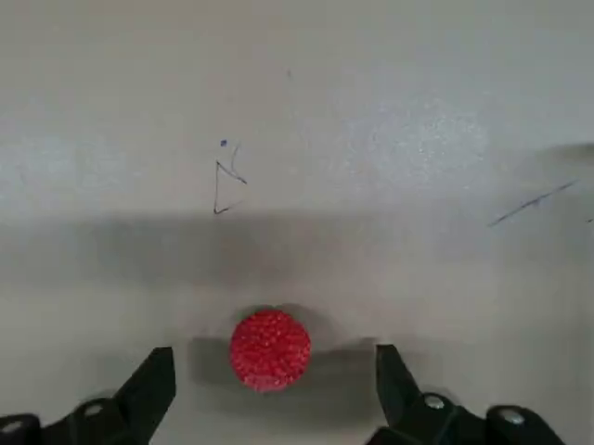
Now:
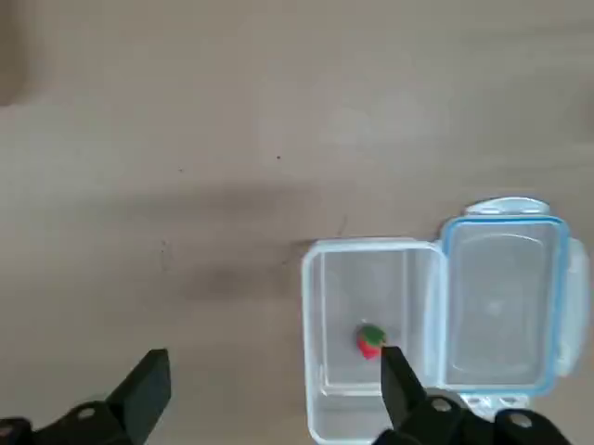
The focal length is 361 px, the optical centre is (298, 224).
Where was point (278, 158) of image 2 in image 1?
out of view
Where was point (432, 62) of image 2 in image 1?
out of view
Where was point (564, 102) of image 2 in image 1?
out of view
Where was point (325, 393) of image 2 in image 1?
out of view
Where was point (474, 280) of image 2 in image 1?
out of view
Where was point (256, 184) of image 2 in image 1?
out of view
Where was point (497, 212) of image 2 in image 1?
out of view
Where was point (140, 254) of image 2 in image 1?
[168, 177]
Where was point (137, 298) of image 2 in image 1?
[151, 297]
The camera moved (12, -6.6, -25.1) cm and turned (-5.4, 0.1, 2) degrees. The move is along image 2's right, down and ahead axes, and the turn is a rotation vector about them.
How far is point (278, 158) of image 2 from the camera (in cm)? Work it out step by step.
In image 1: out of view, so can't triangulate
Estimated depth ≈ 38.2 cm
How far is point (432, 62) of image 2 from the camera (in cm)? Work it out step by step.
In image 1: out of view, so can't triangulate
Estimated depth ≈ 36.4 cm
